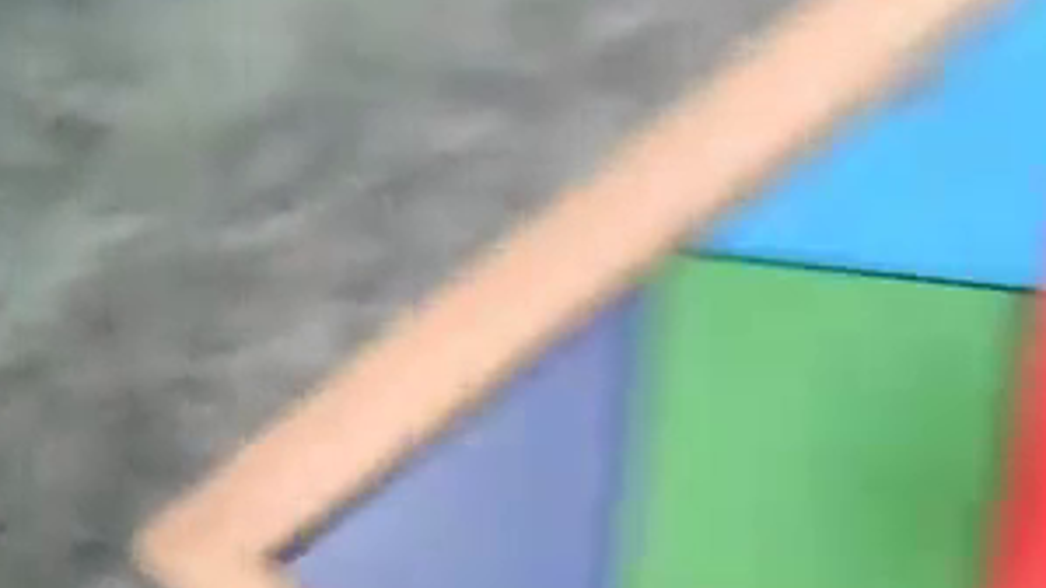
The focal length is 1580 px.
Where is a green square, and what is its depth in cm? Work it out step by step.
Location: (823, 411)
Opposite edges: (635, 429), (997, 468)
Span in pixels = √((997 - 635)² + (468 - 429)²) = 364 px
Physical span ≈ 3.7 cm
Distance = focal length × physical span / span in pixels = 1580 × 3.7 / 364 = 16.1 cm
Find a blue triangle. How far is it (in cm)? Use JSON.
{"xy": [946, 183], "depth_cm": 15.5}
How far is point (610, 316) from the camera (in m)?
0.162
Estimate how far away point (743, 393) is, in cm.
15.8
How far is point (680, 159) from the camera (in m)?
0.157
